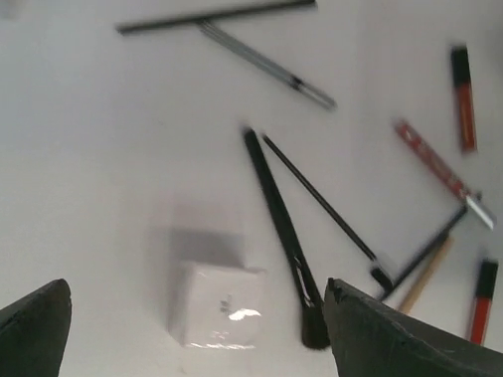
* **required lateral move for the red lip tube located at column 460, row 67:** right
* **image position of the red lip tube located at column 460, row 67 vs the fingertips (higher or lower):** higher
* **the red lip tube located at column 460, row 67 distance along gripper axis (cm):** 30
